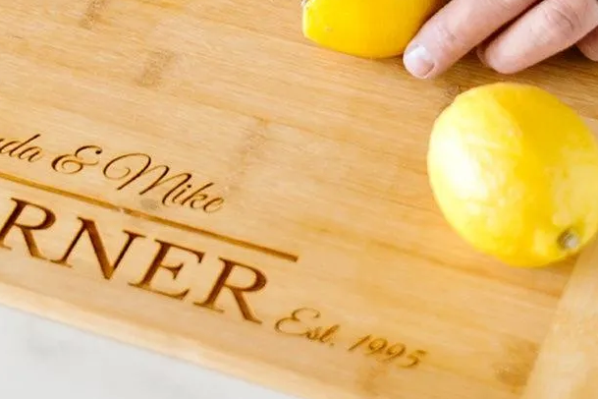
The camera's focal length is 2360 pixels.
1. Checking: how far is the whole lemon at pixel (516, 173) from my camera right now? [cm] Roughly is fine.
83 cm
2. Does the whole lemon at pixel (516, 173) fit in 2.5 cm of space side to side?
nope
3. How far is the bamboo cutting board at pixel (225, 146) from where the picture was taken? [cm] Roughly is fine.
89 cm
